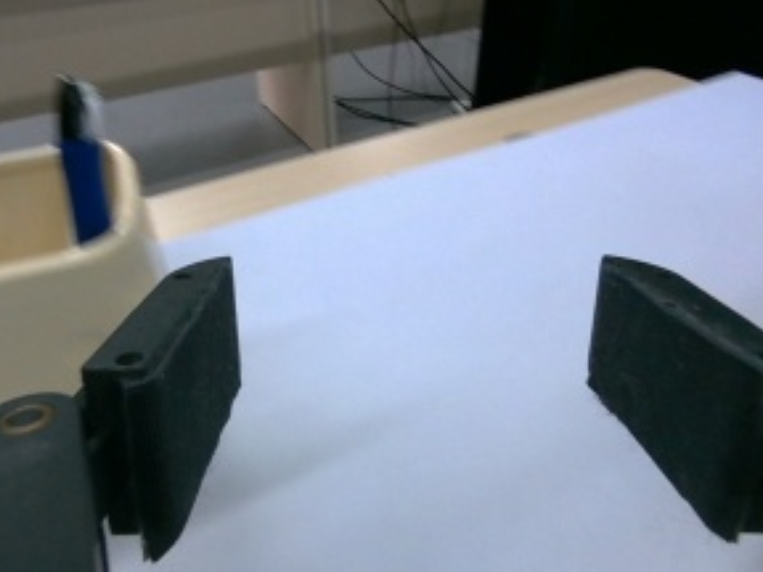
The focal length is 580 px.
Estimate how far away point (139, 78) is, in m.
1.489
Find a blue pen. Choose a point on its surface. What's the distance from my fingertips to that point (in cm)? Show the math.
Where the fingertips would meet: at (416, 293), depth ≈ 11.4 cm
Blue pen: at (78, 99), depth ≈ 15.6 cm
Forward = object depth - fingertip depth = 15.6 - 11.4 = 4.2 cm
Right of the fingertips ≈ -8.8 cm
Down from the fingertips ≈ -5.0 cm
Total distance = √(forward² + right² + down²) = √(4.2² + (-8.8)² + (-5.0)²) = 11.0 cm
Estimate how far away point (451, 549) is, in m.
0.208
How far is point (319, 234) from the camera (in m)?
0.370
